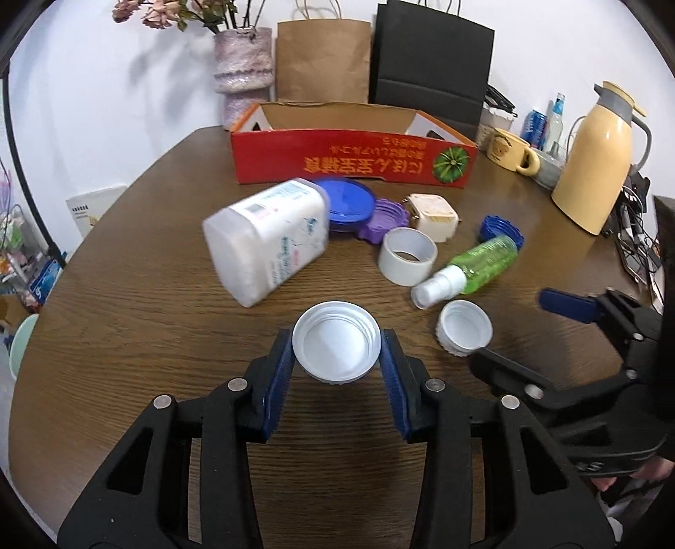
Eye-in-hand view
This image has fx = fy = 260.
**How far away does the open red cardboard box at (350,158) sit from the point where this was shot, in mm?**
295 millimeters

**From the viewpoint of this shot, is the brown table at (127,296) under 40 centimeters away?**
yep

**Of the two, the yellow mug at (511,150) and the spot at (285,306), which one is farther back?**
the yellow mug at (511,150)

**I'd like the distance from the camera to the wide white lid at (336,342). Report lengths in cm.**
11.5 centimeters

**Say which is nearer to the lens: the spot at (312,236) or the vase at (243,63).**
the spot at (312,236)

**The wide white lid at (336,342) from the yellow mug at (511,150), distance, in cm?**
58.0 centimeters

